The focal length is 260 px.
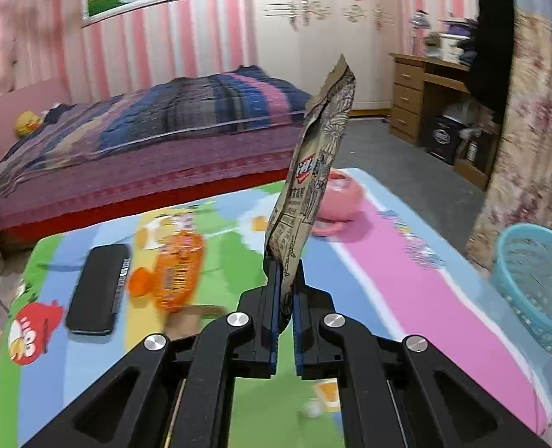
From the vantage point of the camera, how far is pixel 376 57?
219.4 centimetres

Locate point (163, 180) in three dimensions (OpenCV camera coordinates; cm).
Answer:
(-48.0, -17.9, 104.7)

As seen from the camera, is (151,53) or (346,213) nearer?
(346,213)

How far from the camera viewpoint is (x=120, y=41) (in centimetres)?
198.1

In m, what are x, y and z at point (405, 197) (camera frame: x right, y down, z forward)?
(0.707, -0.137, 1.327)

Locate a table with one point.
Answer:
(405, 274)

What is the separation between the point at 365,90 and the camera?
7.849 feet

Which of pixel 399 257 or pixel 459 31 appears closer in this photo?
pixel 399 257

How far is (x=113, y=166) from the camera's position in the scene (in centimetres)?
95.4

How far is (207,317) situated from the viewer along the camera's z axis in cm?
28.1

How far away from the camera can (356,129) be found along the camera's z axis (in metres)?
2.24

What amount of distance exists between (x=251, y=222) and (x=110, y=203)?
94.9 centimetres

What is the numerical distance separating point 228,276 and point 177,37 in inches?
114.50

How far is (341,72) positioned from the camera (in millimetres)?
98

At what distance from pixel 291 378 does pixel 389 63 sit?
9.809 feet

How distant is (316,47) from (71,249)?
2489mm

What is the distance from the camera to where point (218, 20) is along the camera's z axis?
2.16 m

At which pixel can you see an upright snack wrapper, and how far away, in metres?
[319, 158], 0.101 metres

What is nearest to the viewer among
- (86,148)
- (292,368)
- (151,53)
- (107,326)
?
(292,368)
